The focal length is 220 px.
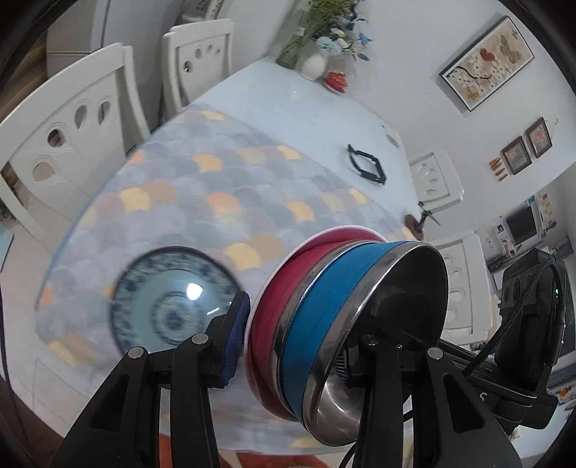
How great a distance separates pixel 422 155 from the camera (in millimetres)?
879

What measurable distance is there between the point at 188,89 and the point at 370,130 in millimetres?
706

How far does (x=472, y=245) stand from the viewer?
51.5cm

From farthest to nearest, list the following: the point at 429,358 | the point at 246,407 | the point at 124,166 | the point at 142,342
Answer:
1. the point at 124,166
2. the point at 246,407
3. the point at 142,342
4. the point at 429,358

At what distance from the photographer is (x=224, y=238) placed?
1.046 ft

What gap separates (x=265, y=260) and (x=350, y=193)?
0.279 meters

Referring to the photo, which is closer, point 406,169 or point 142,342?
point 142,342

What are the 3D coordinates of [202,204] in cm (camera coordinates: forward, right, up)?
(32.3, -12.9, 5.6)

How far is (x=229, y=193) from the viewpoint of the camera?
1.161 feet

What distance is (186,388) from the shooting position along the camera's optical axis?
5.1 cm

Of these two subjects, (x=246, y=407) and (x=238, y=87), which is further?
(x=238, y=87)

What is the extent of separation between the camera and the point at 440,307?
0.400 ft

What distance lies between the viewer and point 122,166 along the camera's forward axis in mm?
276

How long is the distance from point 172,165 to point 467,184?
1.557 metres

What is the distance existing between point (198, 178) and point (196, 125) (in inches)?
5.53

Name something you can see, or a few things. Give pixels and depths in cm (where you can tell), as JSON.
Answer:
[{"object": "blue-and-white patterned plate", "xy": [169, 306], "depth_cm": 23.5}, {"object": "scale-patterned mat", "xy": [202, 202], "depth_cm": 32.5}, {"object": "blue band", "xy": [317, 310]}, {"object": "red lidded pot", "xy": [337, 81], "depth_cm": 75.2}]

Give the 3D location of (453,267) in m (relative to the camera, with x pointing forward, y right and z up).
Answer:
(0.554, 0.533, -0.084)

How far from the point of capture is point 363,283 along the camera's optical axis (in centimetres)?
7.6
